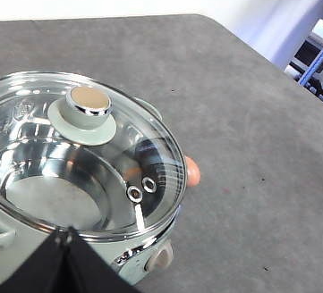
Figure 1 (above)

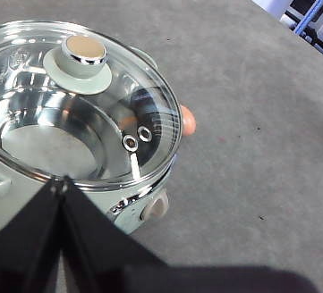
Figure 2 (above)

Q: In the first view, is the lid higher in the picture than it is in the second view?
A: No
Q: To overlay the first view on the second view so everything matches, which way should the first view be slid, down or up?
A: Up
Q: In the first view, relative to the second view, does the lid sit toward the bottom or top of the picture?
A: Bottom
